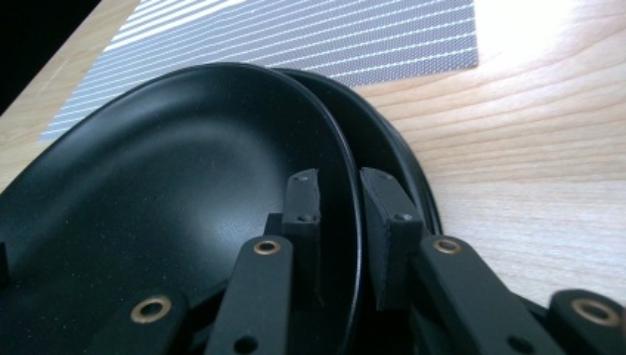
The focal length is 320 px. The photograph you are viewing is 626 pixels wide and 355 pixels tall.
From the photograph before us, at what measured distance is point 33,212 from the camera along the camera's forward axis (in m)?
0.203

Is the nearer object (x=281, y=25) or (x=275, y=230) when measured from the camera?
(x=275, y=230)

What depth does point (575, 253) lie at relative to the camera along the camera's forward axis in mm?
107

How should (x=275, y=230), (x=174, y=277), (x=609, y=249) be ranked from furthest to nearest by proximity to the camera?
1. (x=174, y=277)
2. (x=609, y=249)
3. (x=275, y=230)

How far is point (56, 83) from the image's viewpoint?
0.453 m

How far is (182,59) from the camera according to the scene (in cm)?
31.6

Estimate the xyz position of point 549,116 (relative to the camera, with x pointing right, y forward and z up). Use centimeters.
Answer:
(10.0, 13.4, 2.6)

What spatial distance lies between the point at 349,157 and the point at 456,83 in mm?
96

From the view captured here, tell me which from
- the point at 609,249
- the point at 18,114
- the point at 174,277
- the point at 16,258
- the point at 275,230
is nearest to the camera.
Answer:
the point at 275,230

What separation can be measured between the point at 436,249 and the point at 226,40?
28.9 centimetres

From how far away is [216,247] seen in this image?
163mm

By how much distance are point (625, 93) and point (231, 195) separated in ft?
0.585

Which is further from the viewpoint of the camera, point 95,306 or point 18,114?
point 18,114

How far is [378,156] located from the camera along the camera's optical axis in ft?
0.366

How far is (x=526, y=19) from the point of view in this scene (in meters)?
0.165

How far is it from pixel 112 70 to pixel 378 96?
1.159 ft

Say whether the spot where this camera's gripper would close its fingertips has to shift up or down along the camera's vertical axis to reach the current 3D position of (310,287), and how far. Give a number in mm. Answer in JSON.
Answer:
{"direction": "down", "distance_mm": 20}

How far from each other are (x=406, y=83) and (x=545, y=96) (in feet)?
0.212

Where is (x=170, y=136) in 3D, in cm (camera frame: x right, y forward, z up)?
(-9.1, 20.5, 2.6)

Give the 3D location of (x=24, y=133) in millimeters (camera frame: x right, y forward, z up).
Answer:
(-362, 400, 54)

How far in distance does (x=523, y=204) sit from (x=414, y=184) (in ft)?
0.185

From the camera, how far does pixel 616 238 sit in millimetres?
104

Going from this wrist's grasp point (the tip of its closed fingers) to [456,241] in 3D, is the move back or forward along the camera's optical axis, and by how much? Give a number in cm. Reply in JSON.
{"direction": "back", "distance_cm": 4.1}

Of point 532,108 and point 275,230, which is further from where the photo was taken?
point 532,108

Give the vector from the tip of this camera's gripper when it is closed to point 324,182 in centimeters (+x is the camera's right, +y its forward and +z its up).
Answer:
(-0.5, 0.7, 0.5)

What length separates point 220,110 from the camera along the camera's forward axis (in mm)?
190

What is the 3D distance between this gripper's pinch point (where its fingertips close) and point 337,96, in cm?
5.4
